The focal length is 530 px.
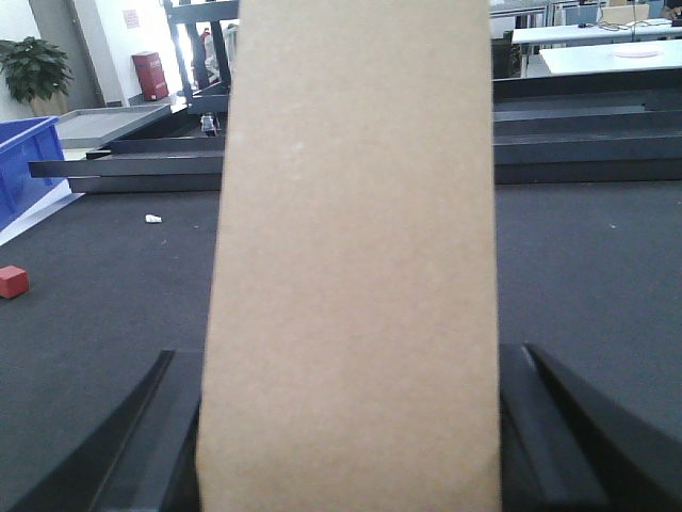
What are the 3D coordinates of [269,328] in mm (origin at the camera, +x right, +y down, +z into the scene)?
(-12, 15, 87)

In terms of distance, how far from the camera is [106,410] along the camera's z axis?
1.905ft

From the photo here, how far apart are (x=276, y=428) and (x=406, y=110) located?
0.190 ft

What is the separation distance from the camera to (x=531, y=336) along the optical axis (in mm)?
620

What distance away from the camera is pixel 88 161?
3.897ft

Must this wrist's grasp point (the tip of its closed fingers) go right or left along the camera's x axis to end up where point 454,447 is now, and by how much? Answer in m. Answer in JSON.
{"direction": "right", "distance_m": 0.021}

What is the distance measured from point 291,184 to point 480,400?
5.3 cm

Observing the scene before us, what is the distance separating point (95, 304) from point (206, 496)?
79.8cm

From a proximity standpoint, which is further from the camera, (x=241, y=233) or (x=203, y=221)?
(x=203, y=221)

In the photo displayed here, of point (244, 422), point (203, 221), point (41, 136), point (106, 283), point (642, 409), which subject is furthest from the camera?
point (41, 136)

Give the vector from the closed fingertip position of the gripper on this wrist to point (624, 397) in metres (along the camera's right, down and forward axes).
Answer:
(0.281, 0.127, 0.404)

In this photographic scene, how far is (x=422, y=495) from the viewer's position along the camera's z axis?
0.092m

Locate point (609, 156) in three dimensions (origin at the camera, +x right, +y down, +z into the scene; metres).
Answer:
(0.483, -0.148, 0.956)

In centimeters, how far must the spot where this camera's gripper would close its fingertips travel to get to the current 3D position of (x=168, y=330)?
63.9

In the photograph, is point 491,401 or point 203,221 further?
point 203,221

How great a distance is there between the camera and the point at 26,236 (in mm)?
1050

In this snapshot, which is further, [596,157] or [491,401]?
[596,157]

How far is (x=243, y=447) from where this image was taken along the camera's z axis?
8.4 cm

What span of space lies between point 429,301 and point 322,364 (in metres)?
0.020

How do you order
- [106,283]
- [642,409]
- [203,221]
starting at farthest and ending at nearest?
1. [203,221]
2. [106,283]
3. [642,409]

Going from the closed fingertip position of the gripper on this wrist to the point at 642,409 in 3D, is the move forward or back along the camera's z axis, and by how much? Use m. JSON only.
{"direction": "forward", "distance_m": 0.385}

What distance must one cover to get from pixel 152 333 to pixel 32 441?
189 millimetres

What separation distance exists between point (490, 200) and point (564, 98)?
175.9 cm

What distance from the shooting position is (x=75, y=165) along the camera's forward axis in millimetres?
1202

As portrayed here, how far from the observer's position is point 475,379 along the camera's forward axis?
10.0 centimetres

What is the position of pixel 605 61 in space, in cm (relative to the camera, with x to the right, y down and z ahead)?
(97.7, -65.2, 195.6)

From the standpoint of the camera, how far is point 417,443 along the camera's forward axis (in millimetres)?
99
